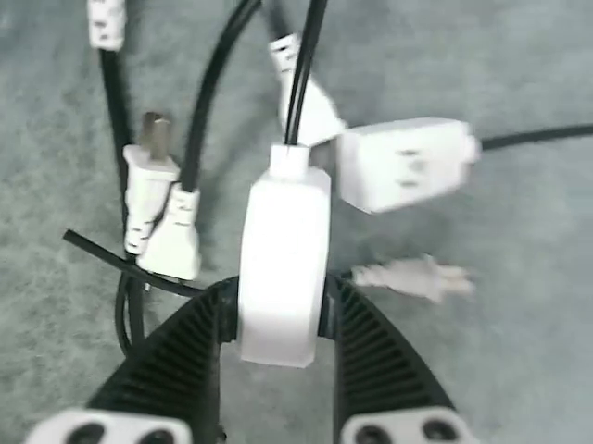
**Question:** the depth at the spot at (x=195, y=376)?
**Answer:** 9.0 centimetres.

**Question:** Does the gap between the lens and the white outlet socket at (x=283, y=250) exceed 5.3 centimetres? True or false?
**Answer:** True.

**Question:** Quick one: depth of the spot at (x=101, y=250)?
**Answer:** 16.8 centimetres.

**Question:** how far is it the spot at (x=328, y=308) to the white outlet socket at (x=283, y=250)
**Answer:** 2.3 centimetres.

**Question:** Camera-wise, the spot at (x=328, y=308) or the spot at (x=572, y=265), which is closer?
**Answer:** The spot at (x=328, y=308).

